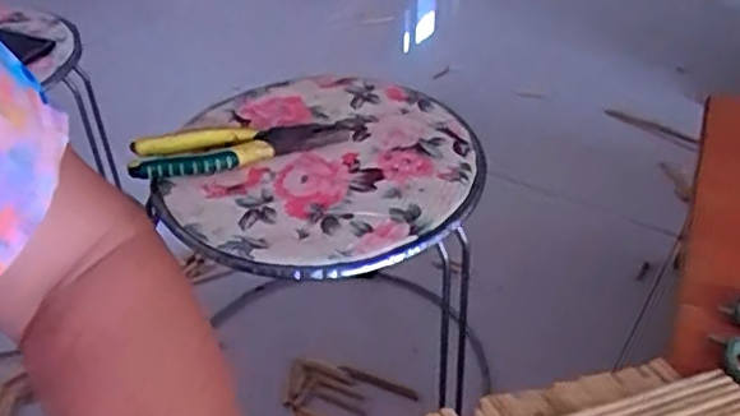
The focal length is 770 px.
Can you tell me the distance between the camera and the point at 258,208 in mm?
622

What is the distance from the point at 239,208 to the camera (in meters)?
0.623

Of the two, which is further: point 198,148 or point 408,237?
point 198,148

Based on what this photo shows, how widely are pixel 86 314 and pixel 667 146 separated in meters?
1.146

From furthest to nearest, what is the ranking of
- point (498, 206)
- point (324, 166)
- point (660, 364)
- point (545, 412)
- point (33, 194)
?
point (498, 206), point (324, 166), point (660, 364), point (545, 412), point (33, 194)

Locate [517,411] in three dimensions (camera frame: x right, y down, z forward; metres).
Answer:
(0.097, 0.134, 0.504)

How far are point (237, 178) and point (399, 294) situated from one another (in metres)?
0.371

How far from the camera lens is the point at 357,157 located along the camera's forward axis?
67.7 cm

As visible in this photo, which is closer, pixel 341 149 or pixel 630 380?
pixel 630 380

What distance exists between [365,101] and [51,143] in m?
0.462

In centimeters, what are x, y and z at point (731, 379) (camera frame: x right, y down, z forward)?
(26.5, 12.6, 56.2)

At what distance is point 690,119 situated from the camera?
1.238 meters

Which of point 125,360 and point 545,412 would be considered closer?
point 125,360

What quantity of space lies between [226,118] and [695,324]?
0.448m

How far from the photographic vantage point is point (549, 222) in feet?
3.757

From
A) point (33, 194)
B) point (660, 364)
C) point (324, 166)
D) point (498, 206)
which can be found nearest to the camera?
point (33, 194)

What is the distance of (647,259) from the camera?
41.22 inches

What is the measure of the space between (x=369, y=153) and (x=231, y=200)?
5.18 inches

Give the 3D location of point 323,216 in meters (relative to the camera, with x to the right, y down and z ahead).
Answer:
(-0.037, 0.007, 0.605)

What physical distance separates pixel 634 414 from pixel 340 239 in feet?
0.800

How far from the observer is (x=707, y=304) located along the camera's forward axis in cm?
63.5

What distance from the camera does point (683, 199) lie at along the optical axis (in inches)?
46.69

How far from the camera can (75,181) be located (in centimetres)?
34.3
